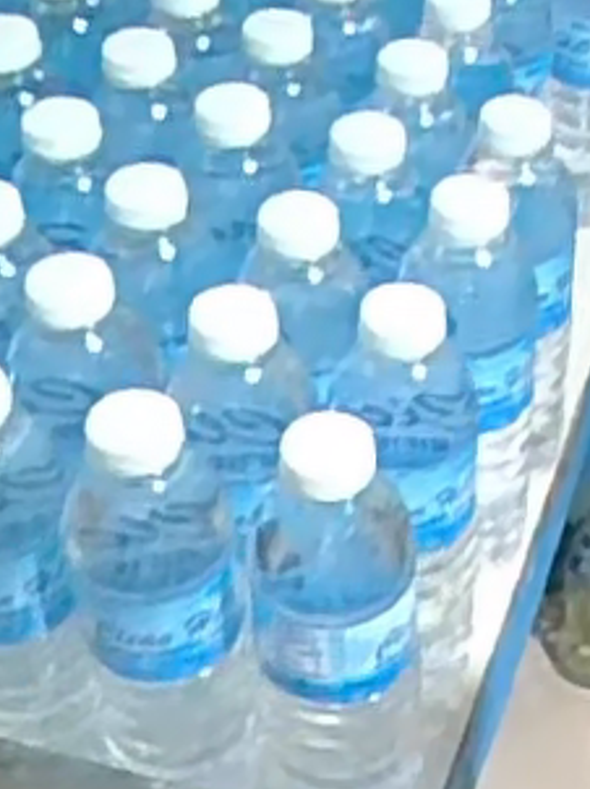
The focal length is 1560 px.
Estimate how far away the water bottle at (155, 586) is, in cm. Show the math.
Opposite edges: (120, 391), (197, 778)
Actual size ≈ 14.2 cm
Size in the image = √((197 − 120)² + (778 − 391)²) = 395 px
Distance from the camera = focal length × actual size ÷ size in the image = 1560 × 14.2 ÷ 395 = 56.1 cm
